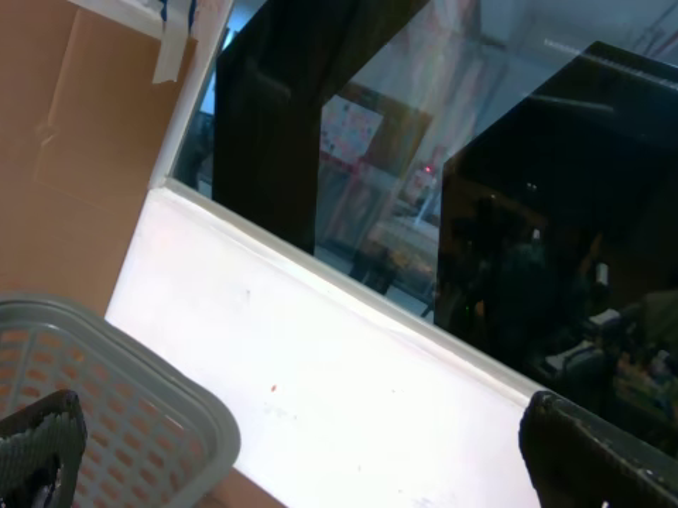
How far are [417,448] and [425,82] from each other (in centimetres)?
52.5

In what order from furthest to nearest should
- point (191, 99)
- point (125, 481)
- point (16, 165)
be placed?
1. point (191, 99)
2. point (16, 165)
3. point (125, 481)

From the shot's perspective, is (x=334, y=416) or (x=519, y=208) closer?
(x=519, y=208)

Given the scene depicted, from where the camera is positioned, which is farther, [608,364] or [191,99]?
[191,99]

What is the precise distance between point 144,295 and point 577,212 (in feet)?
2.259

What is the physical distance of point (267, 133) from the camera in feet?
2.423

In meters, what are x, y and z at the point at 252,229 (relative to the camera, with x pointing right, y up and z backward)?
(-0.142, 0.040, -0.735)

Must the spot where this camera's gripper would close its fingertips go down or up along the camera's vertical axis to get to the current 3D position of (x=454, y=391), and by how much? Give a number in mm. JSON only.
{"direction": "down", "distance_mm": 157}

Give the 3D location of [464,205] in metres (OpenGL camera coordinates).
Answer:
(0.175, 0.069, -0.668)

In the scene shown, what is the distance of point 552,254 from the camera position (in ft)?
2.115

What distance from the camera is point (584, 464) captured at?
0.081 meters

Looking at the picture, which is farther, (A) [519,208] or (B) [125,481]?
(A) [519,208]

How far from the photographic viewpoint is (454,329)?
690 millimetres

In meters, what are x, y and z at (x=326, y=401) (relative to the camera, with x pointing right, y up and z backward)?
(-0.020, -0.227, -0.705)

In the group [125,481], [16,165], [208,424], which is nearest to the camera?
[208,424]

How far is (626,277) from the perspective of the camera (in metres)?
0.624

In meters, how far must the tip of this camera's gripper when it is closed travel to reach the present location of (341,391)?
0.628

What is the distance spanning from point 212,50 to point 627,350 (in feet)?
2.461

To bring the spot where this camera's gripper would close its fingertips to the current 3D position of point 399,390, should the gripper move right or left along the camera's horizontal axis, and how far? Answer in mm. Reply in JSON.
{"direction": "right", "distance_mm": 94}

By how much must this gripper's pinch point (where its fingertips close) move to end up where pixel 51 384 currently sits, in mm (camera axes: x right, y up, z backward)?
(-315, -113, -393)

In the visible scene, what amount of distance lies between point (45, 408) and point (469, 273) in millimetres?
641

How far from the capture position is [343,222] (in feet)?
2.357

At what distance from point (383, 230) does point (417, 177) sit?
0.093 metres

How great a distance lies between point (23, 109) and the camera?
0.490m

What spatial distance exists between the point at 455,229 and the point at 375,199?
125mm

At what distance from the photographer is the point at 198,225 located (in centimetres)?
74.2

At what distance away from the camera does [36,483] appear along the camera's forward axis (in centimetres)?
7.9
